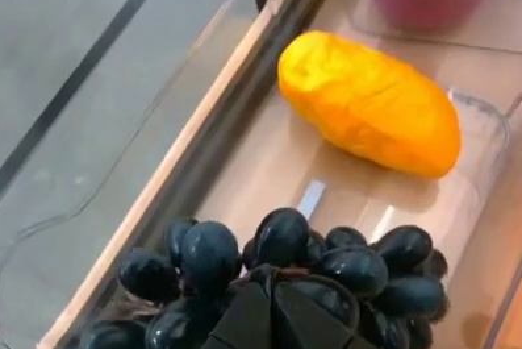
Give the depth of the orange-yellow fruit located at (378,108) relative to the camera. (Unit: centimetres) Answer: About 21.7 cm.
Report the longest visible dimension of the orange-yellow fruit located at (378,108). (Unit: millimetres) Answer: About 107 mm.
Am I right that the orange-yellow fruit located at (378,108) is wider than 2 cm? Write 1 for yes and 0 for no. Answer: 1
